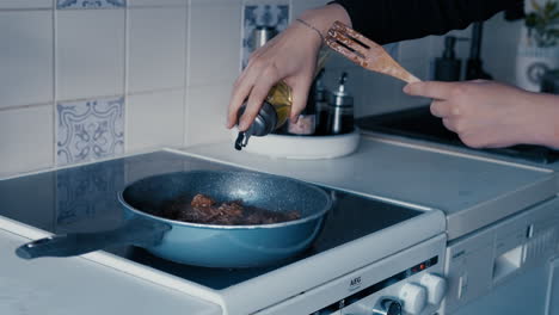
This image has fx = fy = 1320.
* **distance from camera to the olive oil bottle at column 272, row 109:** 1.88 m
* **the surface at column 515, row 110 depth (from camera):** 1.88 m
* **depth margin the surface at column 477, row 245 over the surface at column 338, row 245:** 0.29 m
